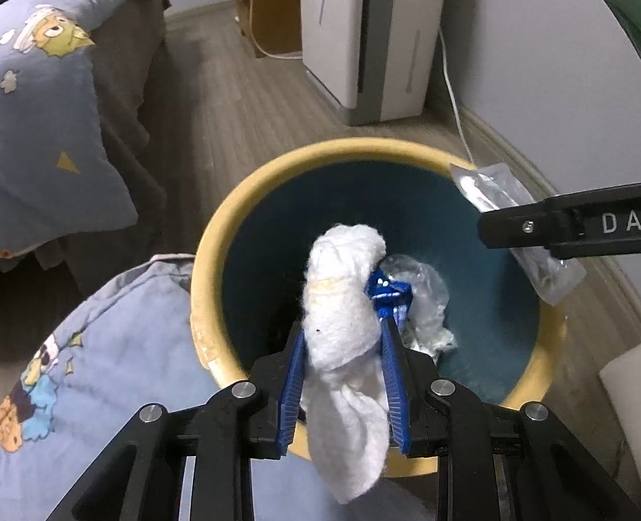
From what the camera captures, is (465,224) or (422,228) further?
(422,228)

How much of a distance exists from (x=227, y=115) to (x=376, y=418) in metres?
0.88

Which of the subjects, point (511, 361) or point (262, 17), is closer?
point (511, 361)

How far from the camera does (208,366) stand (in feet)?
0.52

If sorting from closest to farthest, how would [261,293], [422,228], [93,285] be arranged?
[261,293] < [422,228] < [93,285]

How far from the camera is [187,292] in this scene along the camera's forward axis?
230mm

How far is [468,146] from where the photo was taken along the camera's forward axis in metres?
0.69

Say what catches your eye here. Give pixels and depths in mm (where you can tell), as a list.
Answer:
- trash bin (214,267): 196 mm
- blanket (15,119)
- tissue (342,324): 109 mm

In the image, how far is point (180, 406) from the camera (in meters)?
0.17

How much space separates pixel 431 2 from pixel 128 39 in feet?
2.61

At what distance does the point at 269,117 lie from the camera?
0.77m

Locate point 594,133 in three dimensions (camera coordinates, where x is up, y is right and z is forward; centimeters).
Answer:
(22.6, 48.2, 36.4)

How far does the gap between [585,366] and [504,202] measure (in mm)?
460

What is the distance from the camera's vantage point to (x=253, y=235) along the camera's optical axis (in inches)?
9.56

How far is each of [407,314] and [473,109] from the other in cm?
60.4

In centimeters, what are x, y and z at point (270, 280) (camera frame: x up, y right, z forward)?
(-1.9, -4.7, 29.7)

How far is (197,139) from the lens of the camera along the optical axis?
729 millimetres

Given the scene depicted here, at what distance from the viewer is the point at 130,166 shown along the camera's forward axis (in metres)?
0.42
